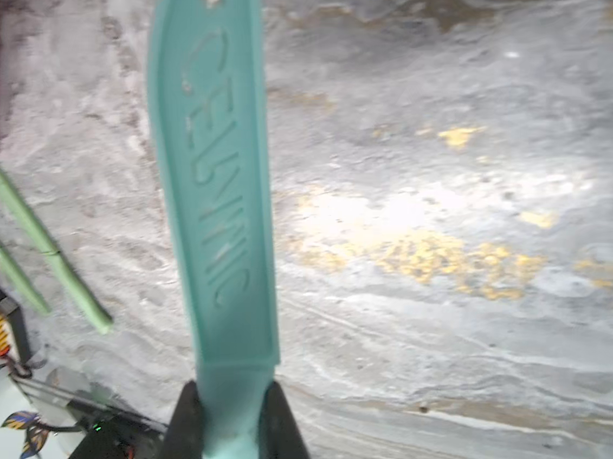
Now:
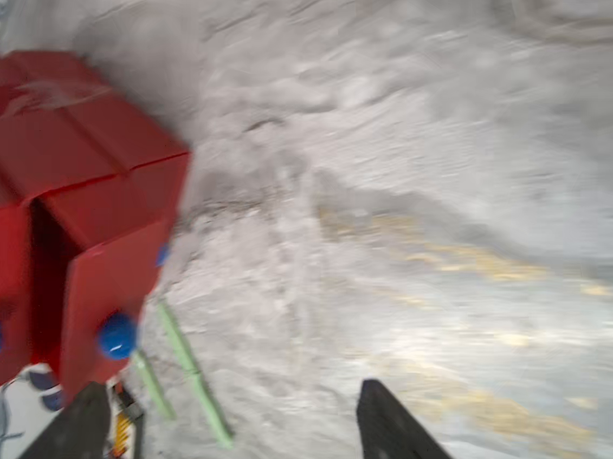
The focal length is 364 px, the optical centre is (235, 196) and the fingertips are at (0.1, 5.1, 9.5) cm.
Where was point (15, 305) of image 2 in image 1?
out of view
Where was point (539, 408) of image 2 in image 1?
[471, 236]
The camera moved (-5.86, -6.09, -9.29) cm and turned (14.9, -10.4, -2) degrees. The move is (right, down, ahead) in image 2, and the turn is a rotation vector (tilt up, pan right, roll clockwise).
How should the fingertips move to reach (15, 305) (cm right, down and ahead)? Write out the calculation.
Same point in image 1: out of view, so can't triangulate
Estimated depth ≈ 26.4 cm
Right of the camera ≈ -15.9 cm
Down from the camera ≈ 7.3 cm
Offset = (right, down, depth) - fingertips = (-15.9, 7.3, 26.4) - (0.1, 5.1, 9.5) = (-16.0, 2.2, 16.9) cm
Would the fingertips close on that exact spot? no
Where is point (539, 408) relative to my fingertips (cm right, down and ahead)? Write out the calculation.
Same point in image 1: (471, 236)
Lens distortion: small
Corrected for the turn = (471, 236) rotated by (-14.9, 10.4, 2) degrees = (600, 364)
Disparity in x = 600 - 539 = 61 px
Pixels from centre = 600 - 235 = 365 px
Depth = (focal length · move right - pixels from centre · move ahead) / disparity = (364 · (-5.86) - 365 · (-9.29)) / 61 = (-2133.04 - (-3390.85)) / 61 = 1257.81 / 61 = 20.6 cm
Right of the camera ≈ 17.3 cm
Down from the camera ≈ 11.2 cm
Offset = (right, down, depth) - fingertips = (17.3, 11.2, 20.6) - (0.1, 5.1, 9.5) = (17.2, 6.1, 11.1) cm
Would the fingertips close on that exact spot? no
